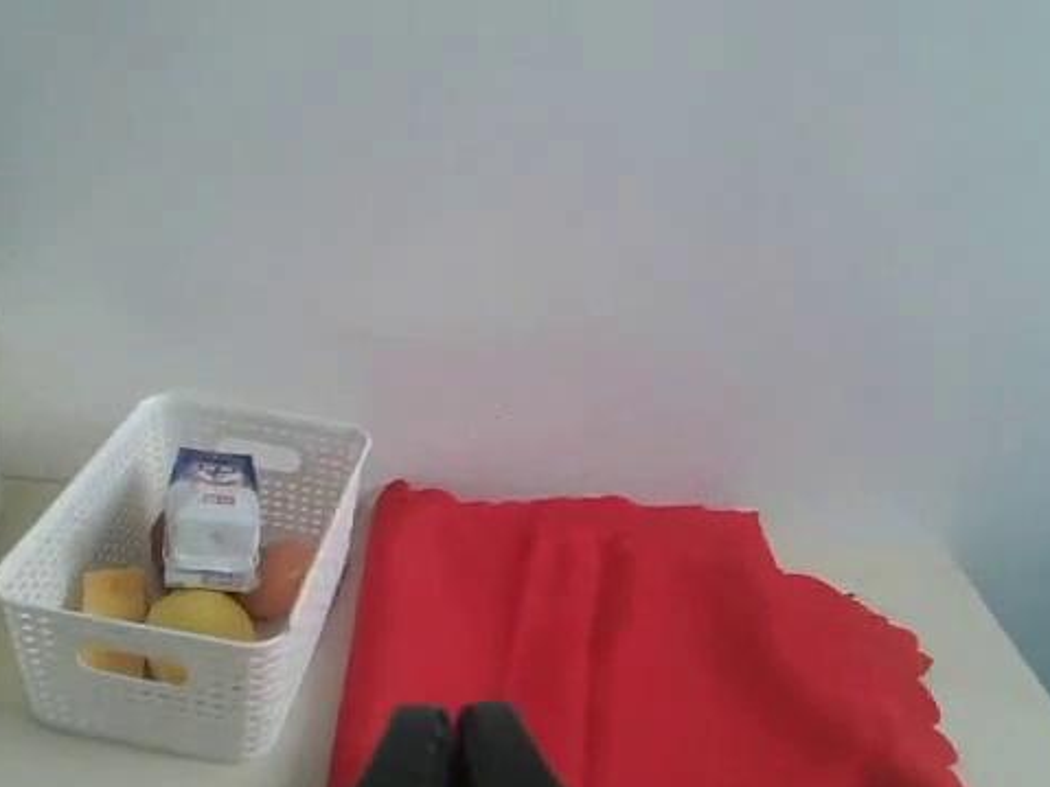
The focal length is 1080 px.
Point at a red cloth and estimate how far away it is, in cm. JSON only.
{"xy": [663, 658], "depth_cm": 62.4}
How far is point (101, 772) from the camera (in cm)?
53.8
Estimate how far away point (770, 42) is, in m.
0.574
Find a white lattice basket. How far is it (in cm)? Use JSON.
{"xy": [178, 636], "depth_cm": 49.8}
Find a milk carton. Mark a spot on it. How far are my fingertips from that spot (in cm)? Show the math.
Where the fingertips would meet: pixel (451, 786), depth ≈ 12.0 cm
Milk carton: pixel (209, 516), depth ≈ 56.8 cm
Forward = object depth − fingertip depth = 56.8 − 12.0 = 44.8 cm
Right of the fingertips ≈ -12.1 cm
Down from the fingertips ≈ -1.6 cm
Distance = √(forward² + right² + down²) = √(44.8² + (-12.1)² + (-1.6)²) = 46.4 cm
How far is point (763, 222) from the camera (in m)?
0.631
